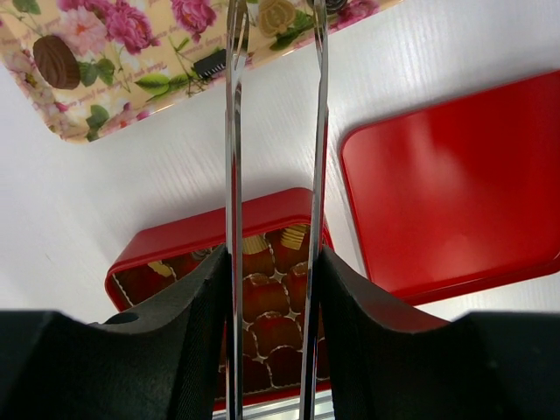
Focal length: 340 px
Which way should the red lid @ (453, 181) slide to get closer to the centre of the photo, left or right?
Left
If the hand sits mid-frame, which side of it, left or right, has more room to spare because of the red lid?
Left
